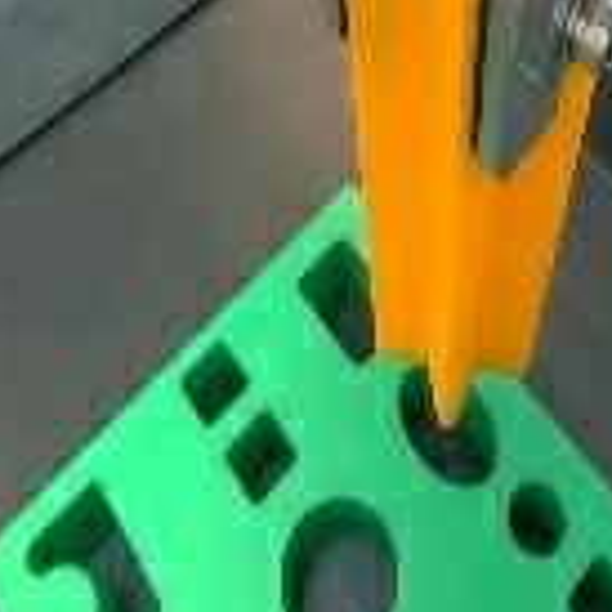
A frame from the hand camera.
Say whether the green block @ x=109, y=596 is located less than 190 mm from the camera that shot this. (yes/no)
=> no
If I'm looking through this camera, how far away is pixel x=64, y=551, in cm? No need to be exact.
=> 37 cm
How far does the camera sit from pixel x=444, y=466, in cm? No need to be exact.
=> 38 cm
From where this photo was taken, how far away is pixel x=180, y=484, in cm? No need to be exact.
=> 35 cm
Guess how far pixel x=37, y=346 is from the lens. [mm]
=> 452 mm
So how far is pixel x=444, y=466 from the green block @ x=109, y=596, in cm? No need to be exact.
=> 17 cm
